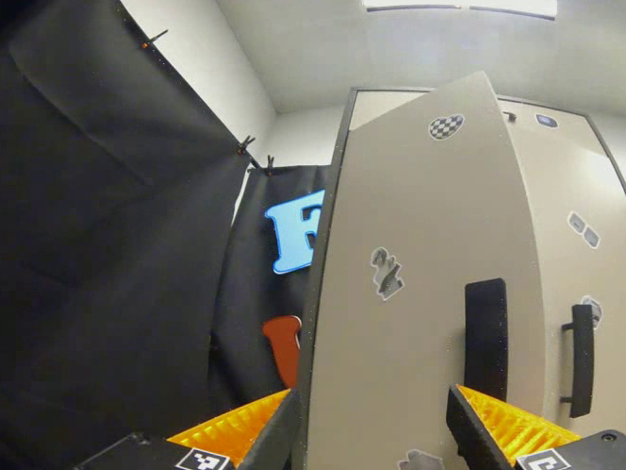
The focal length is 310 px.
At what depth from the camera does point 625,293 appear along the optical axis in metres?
0.222

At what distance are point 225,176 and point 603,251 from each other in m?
1.101

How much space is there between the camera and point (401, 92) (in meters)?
0.540

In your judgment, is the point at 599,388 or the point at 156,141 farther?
the point at 156,141

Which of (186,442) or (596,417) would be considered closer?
(186,442)

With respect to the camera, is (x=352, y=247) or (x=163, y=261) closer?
(x=352, y=247)

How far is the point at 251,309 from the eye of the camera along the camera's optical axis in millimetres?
909

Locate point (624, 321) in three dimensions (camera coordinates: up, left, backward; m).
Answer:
(-0.117, -0.381, -0.206)

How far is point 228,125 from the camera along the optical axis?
5.546 feet

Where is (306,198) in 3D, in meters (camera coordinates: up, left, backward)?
(0.147, 0.025, -1.073)

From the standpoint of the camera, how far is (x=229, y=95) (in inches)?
64.58

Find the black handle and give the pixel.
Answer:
[486, 339]

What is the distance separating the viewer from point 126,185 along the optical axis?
63.7cm

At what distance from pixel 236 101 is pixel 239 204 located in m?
1.030

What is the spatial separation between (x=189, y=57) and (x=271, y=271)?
1.339 m

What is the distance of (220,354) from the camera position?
833mm

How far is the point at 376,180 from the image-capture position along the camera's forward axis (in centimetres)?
39.3

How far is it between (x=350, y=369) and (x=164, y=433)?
0.638 metres
